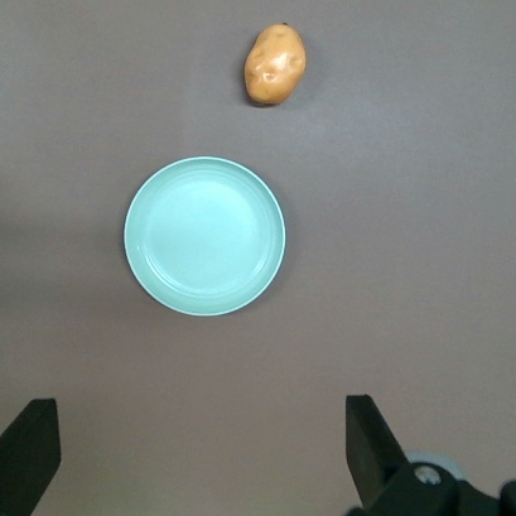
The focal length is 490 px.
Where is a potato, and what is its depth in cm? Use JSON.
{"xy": [275, 61], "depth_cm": 54.9}
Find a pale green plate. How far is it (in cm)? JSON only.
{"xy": [205, 227], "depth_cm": 61.0}
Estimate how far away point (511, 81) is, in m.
0.603
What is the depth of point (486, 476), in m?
0.668
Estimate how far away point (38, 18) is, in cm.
58.7
